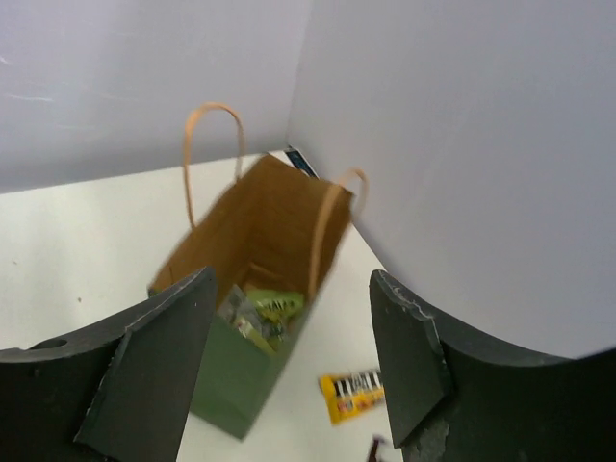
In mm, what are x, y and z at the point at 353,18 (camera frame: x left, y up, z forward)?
(-76, 365, 625)

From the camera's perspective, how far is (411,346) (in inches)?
3.68

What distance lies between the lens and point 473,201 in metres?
0.53

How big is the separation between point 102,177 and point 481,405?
84.0 centimetres

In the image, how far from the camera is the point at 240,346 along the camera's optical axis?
0.29m

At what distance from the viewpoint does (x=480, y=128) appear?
488mm

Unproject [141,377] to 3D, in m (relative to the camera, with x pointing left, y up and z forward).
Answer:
(0.038, -0.032, 0.085)

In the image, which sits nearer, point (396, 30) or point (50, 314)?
point (50, 314)

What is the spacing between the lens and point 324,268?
1.210ft

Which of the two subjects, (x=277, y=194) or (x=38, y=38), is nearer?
(x=277, y=194)

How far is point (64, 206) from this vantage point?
64.7 cm

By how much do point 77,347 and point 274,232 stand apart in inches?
17.12

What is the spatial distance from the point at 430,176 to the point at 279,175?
0.27m

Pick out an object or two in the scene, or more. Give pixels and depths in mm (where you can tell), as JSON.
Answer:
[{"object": "bag", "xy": [255, 226], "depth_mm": 508}, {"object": "grey packet", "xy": [240, 319]}, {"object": "green packet", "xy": [276, 308], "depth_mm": 582}]

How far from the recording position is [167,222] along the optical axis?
0.67 meters

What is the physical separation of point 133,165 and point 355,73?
47.6cm

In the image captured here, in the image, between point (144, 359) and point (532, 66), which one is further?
point (532, 66)

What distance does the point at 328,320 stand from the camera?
1.999ft
